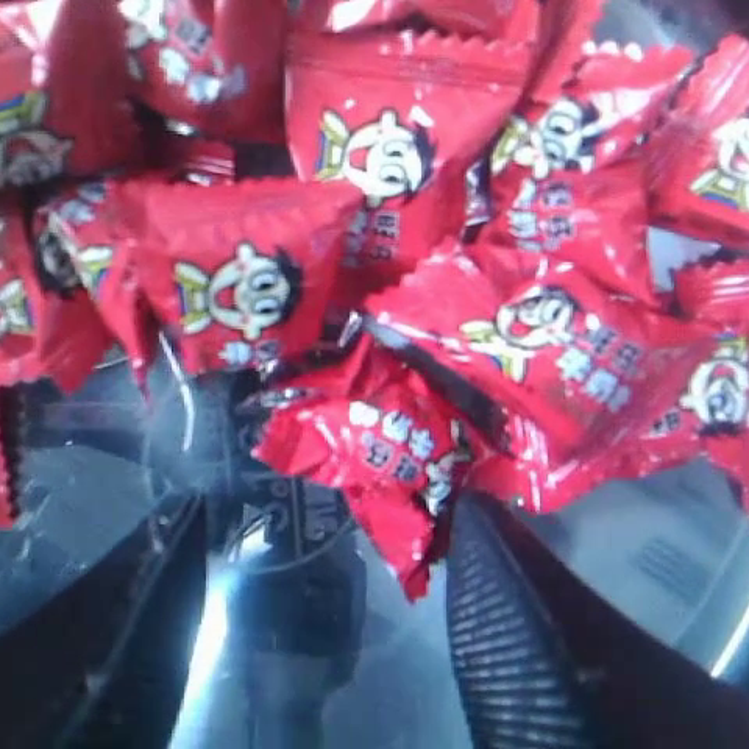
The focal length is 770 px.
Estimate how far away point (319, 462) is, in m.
0.110
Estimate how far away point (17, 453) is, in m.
0.128
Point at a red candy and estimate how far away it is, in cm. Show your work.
Position in the image: (394, 113)
Opposite edges: (408, 34), (424, 256)
Apparent size = sqrt((424 - 408)^2 + (256 - 34)^2) = 223 px
Physical size: about 2.9 cm
Depth = focal length * physical size / apparent size = 770 * 2.9 / 223 = 10.0 cm
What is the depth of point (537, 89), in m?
0.104
